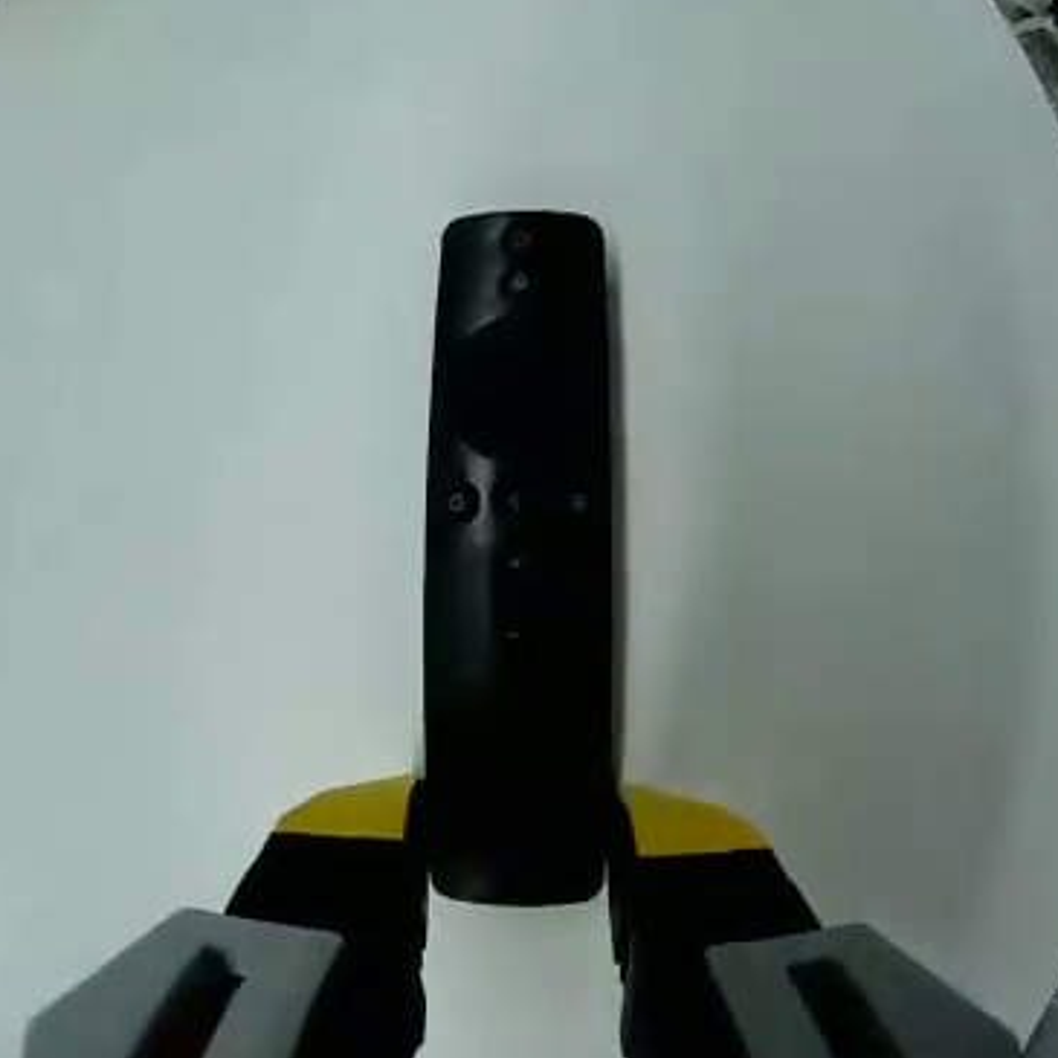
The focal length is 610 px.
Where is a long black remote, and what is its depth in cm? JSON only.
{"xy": [517, 807], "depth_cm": 10.3}
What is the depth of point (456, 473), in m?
0.115
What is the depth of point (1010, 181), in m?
0.143
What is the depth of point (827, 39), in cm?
15.4
